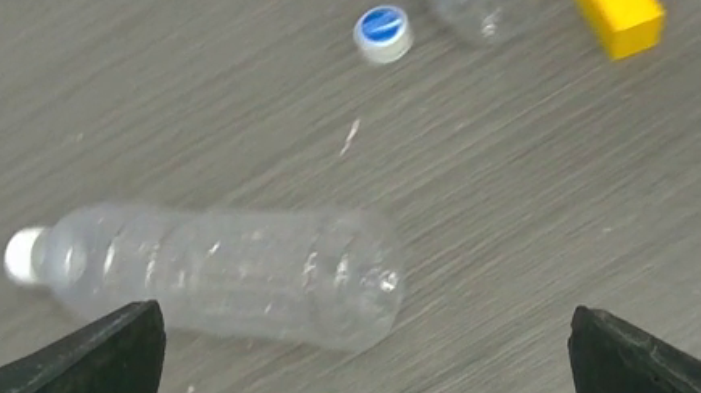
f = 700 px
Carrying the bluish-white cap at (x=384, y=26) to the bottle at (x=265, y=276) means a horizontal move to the left in the frame.
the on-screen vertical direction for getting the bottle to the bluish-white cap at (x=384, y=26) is up
